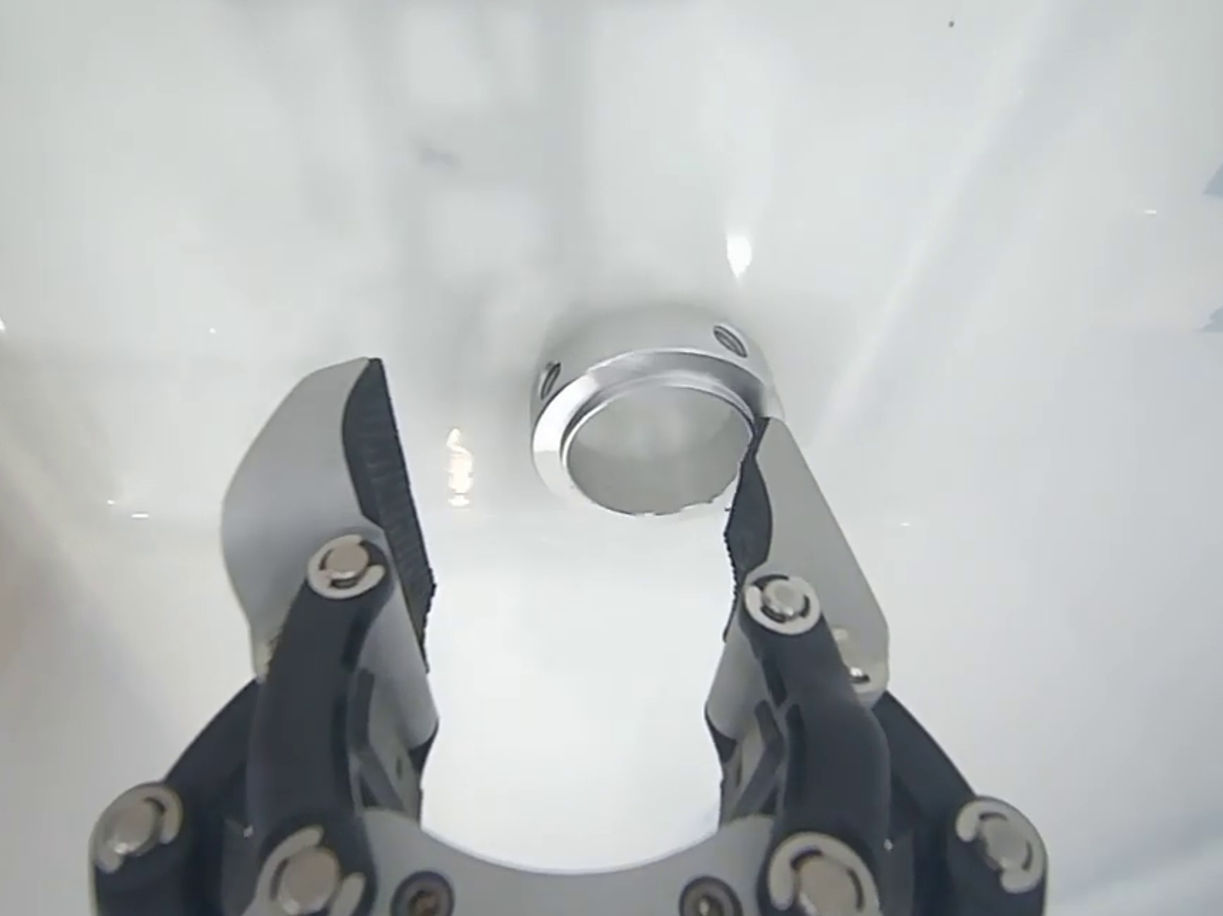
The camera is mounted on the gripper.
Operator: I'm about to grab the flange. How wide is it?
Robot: A gripper closing on the flange needs an opening of about 4.6 centimetres.
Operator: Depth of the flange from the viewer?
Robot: In this image, the depth of the flange is roughly 13.0 centimetres.
